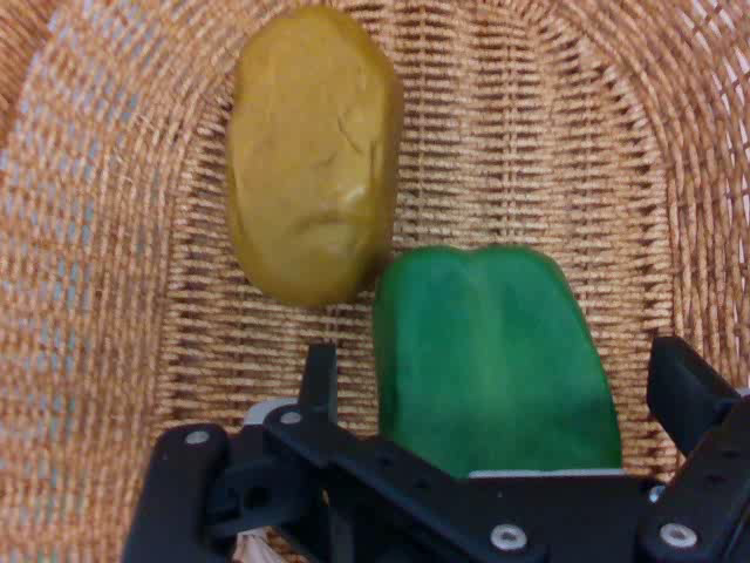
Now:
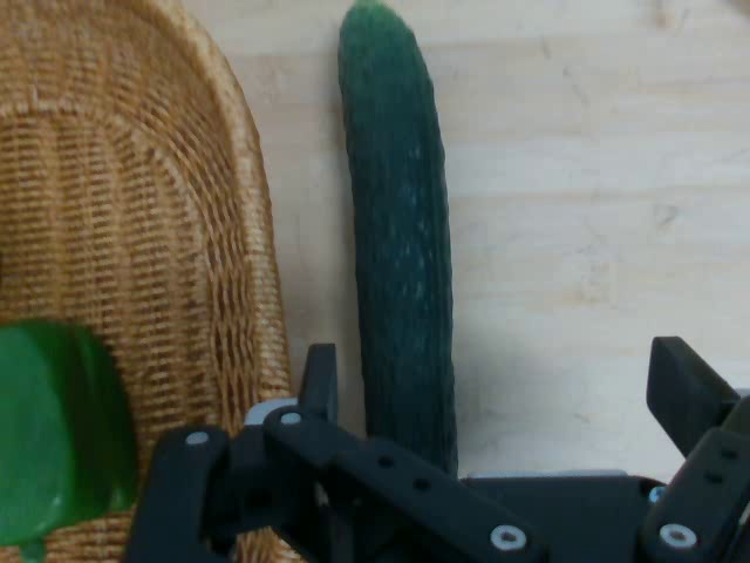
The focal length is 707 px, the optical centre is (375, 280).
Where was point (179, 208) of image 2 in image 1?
[634, 145]
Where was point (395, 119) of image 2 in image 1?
out of view
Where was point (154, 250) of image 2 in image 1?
[596, 192]
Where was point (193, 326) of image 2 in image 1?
[649, 297]
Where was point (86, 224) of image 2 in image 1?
[508, 146]
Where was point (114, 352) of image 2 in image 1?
hidden
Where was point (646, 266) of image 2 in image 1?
out of view
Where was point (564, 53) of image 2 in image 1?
out of view
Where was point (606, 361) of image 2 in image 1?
out of view
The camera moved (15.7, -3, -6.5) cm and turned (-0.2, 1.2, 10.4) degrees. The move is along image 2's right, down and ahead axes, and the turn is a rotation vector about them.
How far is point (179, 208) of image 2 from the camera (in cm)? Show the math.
In image 1: (634, 145)
Lens distortion: small
With the camera's turn undone = (634, 145) rotated by (0.2, -1.2, -10.4) degrees = (589, 100)
Disparity in x = 589 - 179 = 410 px
Pixels from centre = 589 - 375 = 214 px
Depth = (focal length * move right - pixels from centre * move ahead) / disparity = (707 * 15.7 - 214 * (-6.5)) / 410 = (11099.9 - (-1391)) / 410 = 12490.9 / 410 = 30.5 cm
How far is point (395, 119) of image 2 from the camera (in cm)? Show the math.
In image 1: out of view, so can't triangulate
Estimated depth ≈ 27.0 cm
